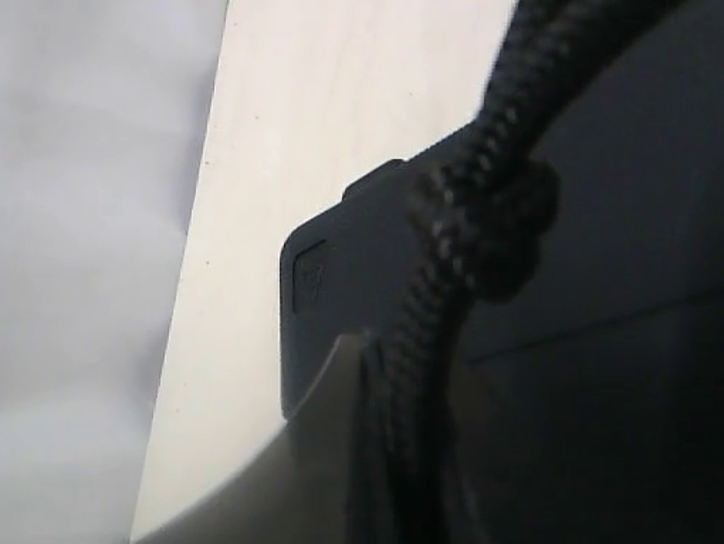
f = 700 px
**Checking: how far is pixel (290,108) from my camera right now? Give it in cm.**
around 39.3 cm

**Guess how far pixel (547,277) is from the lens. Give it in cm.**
around 14.6 cm

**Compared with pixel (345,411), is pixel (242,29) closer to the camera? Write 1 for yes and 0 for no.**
0

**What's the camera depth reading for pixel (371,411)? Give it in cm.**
around 8.9 cm

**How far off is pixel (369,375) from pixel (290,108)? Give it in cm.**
around 31.5 cm

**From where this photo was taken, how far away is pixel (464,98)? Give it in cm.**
around 26.8 cm

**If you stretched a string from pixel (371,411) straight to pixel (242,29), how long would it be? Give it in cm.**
around 43.1 cm

